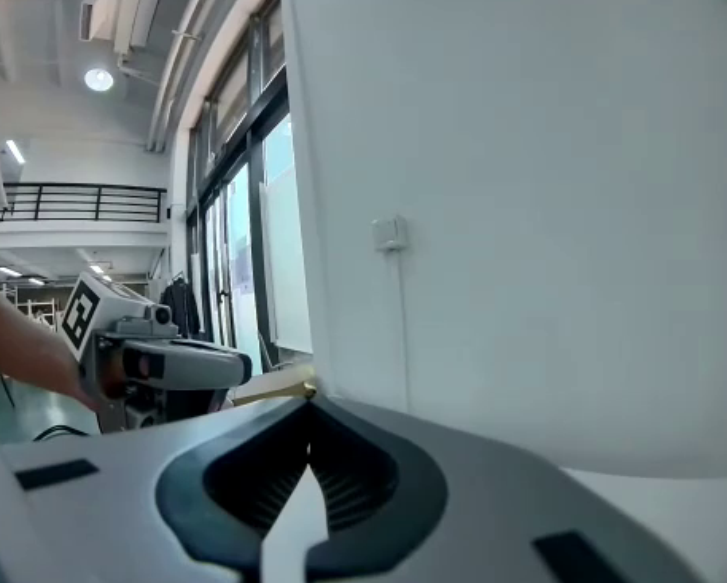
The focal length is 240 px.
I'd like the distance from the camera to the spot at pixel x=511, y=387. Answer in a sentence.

Seen from the camera, the spot at pixel x=511, y=387 lies at a depth of 0.467m.

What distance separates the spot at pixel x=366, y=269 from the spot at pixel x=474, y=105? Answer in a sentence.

The spot at pixel x=366, y=269 and the spot at pixel x=474, y=105 are 0.493m apart.

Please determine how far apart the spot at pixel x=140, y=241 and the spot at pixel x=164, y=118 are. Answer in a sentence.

The spot at pixel x=164, y=118 lies at a distance from the spot at pixel x=140, y=241 of about 2.345m.

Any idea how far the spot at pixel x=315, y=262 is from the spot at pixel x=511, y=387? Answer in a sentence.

Measured in 3D, the distance from the spot at pixel x=315, y=262 to the spot at pixel x=511, y=387 is 0.653m.

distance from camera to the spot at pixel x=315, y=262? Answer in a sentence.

The range from the camera to the spot at pixel x=315, y=262 is 0.797m.

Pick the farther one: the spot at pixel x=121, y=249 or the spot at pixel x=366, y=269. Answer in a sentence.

Between the spot at pixel x=366, y=269 and the spot at pixel x=121, y=249, the one that lies farther from the camera is the spot at pixel x=121, y=249.

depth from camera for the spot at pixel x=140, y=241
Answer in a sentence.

From the lens, the spot at pixel x=140, y=241 is about 3.189m away.

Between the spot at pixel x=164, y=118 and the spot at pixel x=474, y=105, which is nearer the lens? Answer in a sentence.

Of the spot at pixel x=474, y=105 and the spot at pixel x=164, y=118, the one in front from the camera's view is the spot at pixel x=474, y=105.

